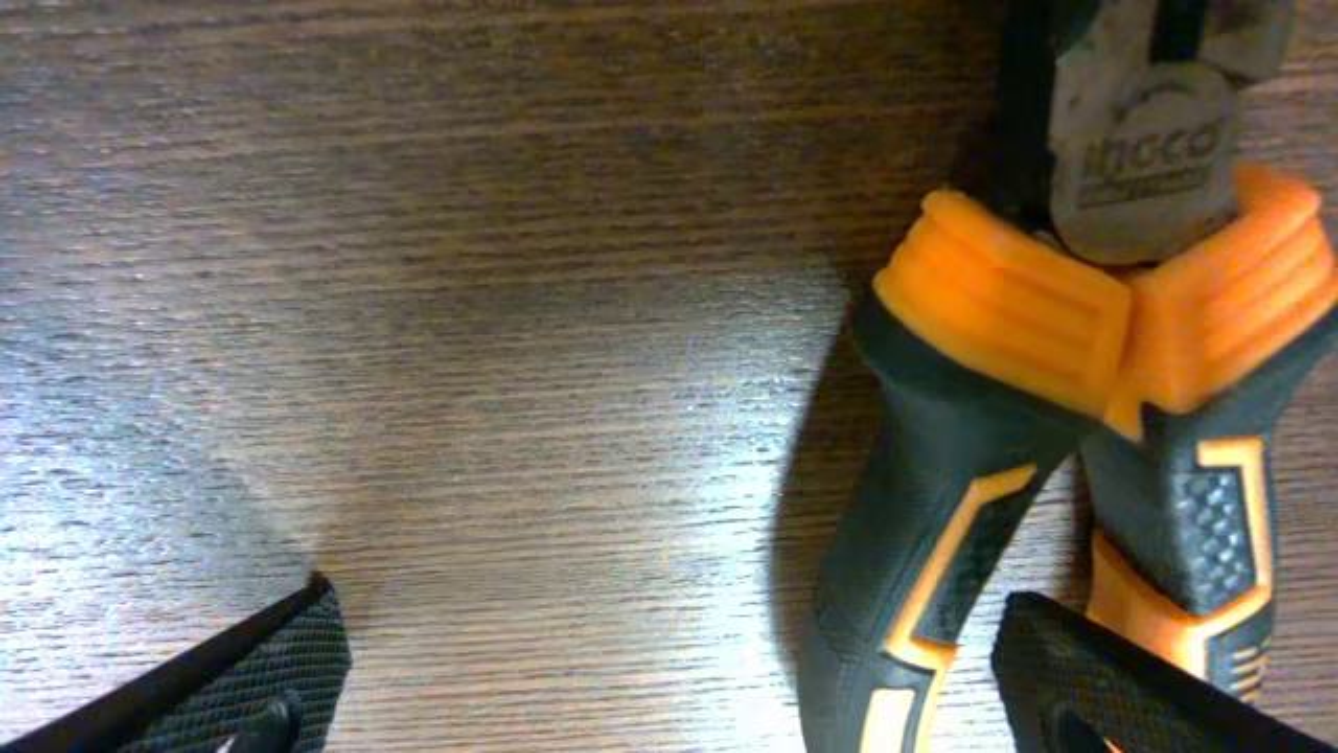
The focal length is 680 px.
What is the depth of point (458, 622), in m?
0.101
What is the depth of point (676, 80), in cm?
6.5
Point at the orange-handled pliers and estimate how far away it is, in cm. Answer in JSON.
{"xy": [1098, 321], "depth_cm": 5.8}
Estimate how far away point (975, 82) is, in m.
0.066
